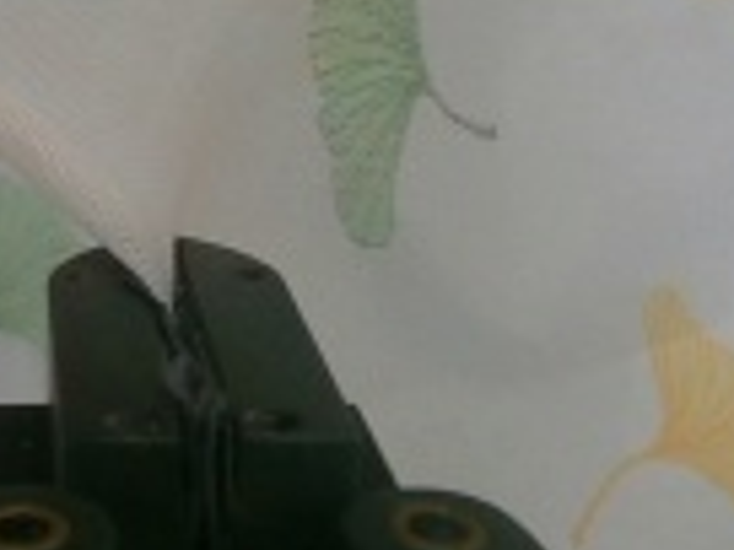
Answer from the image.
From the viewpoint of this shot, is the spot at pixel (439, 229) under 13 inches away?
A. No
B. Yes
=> B
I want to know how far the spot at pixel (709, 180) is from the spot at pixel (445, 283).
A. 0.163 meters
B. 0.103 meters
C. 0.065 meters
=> C
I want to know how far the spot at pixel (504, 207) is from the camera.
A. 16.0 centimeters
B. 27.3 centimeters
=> B
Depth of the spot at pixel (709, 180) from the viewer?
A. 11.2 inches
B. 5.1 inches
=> A
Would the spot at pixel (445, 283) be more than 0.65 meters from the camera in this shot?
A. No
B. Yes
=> A
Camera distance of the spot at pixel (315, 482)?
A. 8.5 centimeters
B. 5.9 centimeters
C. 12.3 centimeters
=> A
